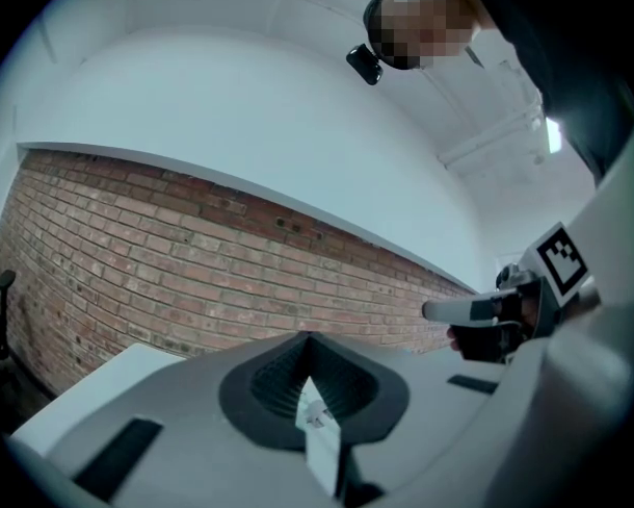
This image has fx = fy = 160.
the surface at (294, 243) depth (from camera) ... 0.673 m
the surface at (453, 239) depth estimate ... 1.168 m
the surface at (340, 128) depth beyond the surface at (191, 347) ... 0.280 m
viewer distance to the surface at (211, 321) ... 0.484 m
